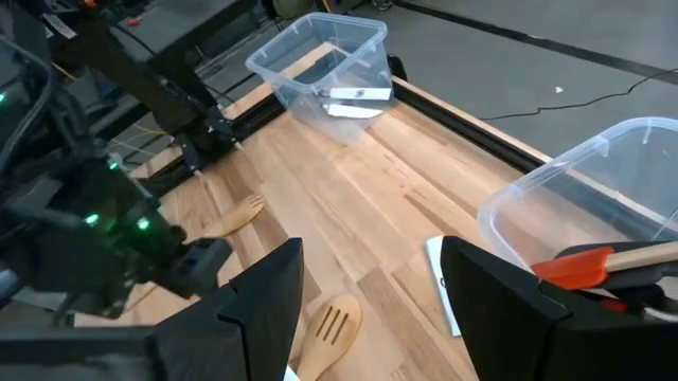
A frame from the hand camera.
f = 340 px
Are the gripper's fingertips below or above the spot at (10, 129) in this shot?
below
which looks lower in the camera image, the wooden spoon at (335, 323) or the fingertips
the wooden spoon at (335, 323)
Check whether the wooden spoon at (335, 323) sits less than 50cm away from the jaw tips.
yes
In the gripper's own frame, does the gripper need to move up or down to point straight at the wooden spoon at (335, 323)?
down
